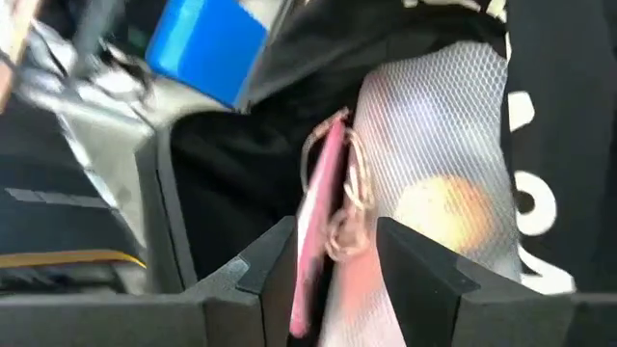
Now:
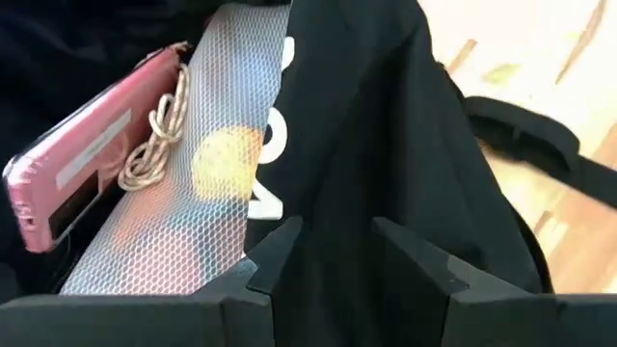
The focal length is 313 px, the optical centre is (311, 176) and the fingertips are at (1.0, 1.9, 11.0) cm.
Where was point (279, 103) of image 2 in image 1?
[532, 164]
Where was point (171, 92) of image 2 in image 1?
[349, 159]
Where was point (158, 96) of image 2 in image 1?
[341, 168]
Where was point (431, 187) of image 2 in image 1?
out of view
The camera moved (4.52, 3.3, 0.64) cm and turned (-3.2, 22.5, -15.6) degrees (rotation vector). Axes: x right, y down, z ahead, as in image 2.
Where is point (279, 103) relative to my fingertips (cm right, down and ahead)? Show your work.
Same point in image 1: (532, 164)
Lens distortion: small
Corrected for the turn = (532, 164) rotated by (3.2, -22.5, 15.6) degrees = (381, 185)
Shift in x = 381 - 279 = 102 px
Pixels from centre = 381 - 311 = 70 px
Depth = (focal length * move right - pixels from centre * move ahead) / shift = (313 * 4.52 - 70 * 0.64) / 102 = (1414.76 - 44.8) / 102 = 1369.96 / 102 = 13.4 cm
Right of the camera = (x - centre x) * depth / focal length = (279 - 311) * 13.4 / 313 = -1.4 cm
Down from the camera = (y - centre y) * depth / focal length = (103 - 176) * 13.4 / 313 = -3.1 cm
From the fingertips = (right, down, depth) - fingertips = (-1.4, -3.1, 13.4) - (1.0, 1.9, 11.0) = (-2.4, -5.0, 2.4) cm
If I closed now, would that point be between the fingertips? no
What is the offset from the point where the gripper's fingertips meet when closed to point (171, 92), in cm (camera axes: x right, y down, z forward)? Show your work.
Same point in image 1: (349, 159)
Lens distortion: small
Corrected for the turn = (349, 159) rotated by (3.2, -22.5, 15.6) degrees = (231, 135)
Shift in x = 231 - 171 = 60 px
Pixels from centre = 231 - 311 = -80 px
Depth = (focal length * move right - pixels from centre * move ahead) / shift = (313 * 4.52 - (-80) * 0.64) / 60 = (1414.76 - (-51.2)) / 60 = 1465.96 / 60 = 24.4 cm
Right of the camera = (x - centre x) * depth / focal length = (171 - 311) * 24.4 / 313 = -10.9 cm
Down from the camera = (y - centre y) * depth / focal length = (92 - 176) * 24.4 / 313 = -6.5 cm
From the fingertips = (right, down, depth) - fingertips = (-10.9, -6.5, 24.4) - (1.0, 1.9, 11.0) = (-11.9, -8.4, 13.4) cm
If I closed now, would that point be between the fingertips? no
